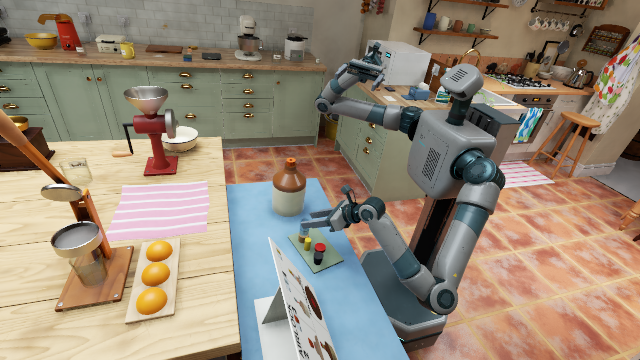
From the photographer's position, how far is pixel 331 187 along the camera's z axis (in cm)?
291.6

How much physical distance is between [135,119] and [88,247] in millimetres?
588

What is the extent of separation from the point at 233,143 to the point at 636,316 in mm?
3532

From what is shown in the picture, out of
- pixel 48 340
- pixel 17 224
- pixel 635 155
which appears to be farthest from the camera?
pixel 635 155

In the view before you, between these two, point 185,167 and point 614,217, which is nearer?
point 185,167

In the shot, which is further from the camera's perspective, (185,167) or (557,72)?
(557,72)

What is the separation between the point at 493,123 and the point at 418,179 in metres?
0.35

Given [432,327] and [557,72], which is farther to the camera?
[557,72]

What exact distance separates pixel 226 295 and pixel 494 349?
1.68 metres

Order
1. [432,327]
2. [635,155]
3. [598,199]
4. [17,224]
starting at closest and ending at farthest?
[17,224]
[432,327]
[598,199]
[635,155]

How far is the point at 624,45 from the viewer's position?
129.91 inches

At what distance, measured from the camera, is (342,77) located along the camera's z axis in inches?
54.39

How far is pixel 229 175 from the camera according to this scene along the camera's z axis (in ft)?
9.50

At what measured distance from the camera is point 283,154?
10.942ft

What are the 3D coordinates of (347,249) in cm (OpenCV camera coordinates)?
(10.5, 26.6, 117.7)

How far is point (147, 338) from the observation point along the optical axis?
72.0 cm

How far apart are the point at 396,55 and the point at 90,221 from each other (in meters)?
2.43

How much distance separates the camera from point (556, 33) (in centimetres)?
358.7

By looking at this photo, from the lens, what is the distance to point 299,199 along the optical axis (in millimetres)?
1260

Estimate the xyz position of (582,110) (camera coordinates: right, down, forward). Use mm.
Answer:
(3103, -822, 3634)

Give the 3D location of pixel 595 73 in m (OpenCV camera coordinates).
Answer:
(3.200, -1.237, 3.570)

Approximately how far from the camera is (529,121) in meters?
3.30

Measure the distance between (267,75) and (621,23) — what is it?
150.74 inches
